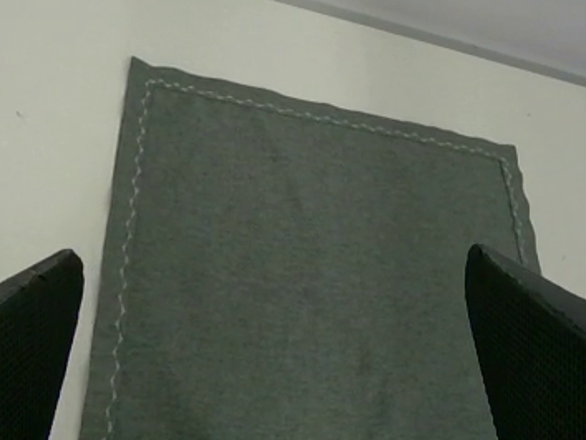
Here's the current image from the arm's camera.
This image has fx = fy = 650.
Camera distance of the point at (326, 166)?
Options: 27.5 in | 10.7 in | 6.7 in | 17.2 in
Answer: 27.5 in
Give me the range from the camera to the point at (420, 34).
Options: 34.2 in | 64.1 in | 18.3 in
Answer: 34.2 in
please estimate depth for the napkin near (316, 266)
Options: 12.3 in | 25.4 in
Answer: 25.4 in
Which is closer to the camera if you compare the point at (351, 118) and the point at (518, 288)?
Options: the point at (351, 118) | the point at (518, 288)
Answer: the point at (518, 288)
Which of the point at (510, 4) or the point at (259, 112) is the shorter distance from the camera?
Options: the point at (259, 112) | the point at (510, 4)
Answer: the point at (259, 112)
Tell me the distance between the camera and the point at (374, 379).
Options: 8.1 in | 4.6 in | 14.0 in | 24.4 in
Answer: 24.4 in
